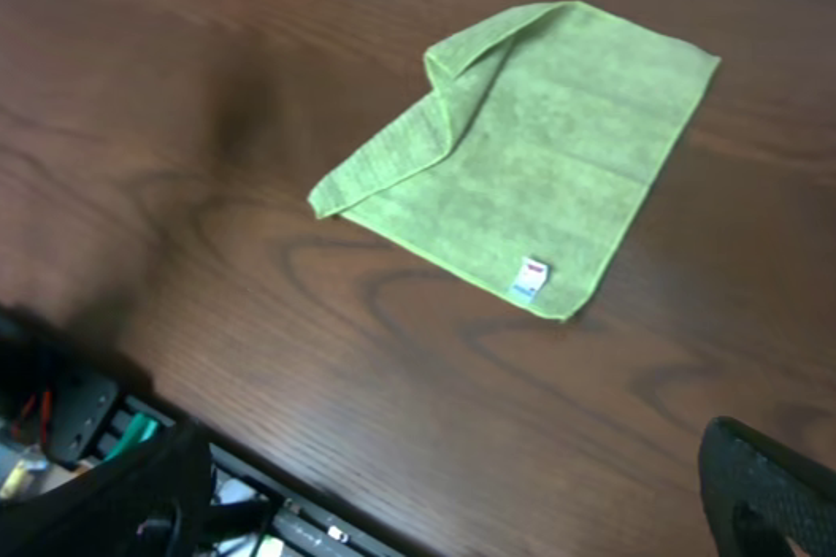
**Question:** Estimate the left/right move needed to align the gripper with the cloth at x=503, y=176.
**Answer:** 4.8 centimeters to the right

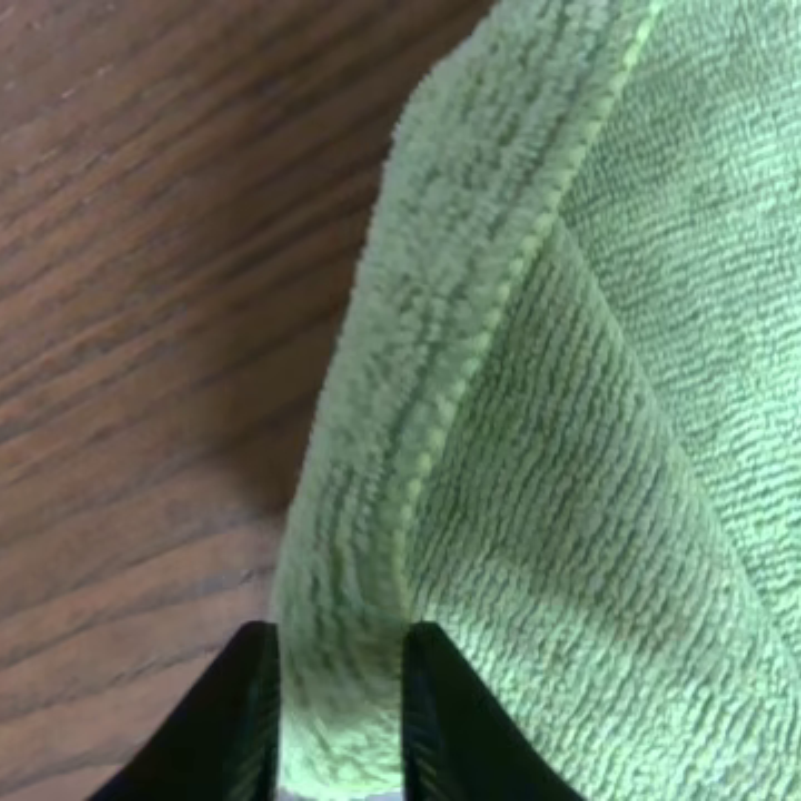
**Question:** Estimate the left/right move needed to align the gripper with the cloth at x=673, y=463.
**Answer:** 5.2 centimeters to the right

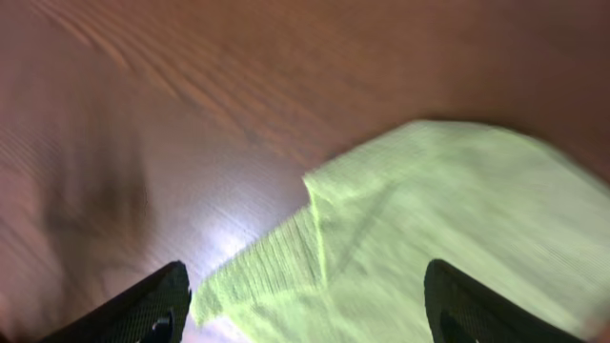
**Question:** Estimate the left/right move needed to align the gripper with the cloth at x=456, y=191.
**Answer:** 12.7 centimeters to the right

